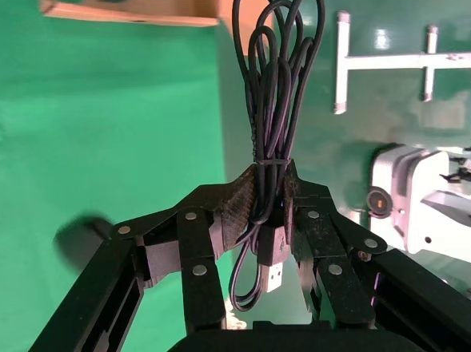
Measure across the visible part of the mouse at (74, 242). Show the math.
Real span ≈ 6.2 cm
Edge pixels: (61, 260), (98, 214)
Span in the image = √((98 - 61)² + (260 - 214)²) = 59 px
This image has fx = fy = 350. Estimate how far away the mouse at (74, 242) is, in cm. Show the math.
Distance from the camera = focal length · real span / span in the image = 350 · 6.2 / 59 = 36.8 cm
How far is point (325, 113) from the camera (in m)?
0.578
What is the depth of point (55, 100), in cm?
34.6
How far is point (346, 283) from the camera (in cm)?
8.2
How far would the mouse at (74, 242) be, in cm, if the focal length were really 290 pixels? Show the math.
Distance from the camera = focal length · real span / span in the image = 290 · 6.2 / 59 = 30.5 cm
